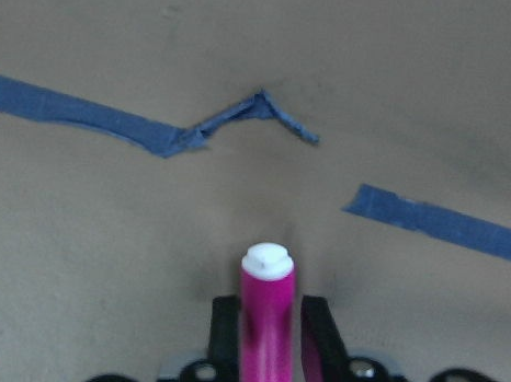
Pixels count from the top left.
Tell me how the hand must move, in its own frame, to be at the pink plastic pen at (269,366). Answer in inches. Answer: left: 0.1; down: 0.1; back: 0.5
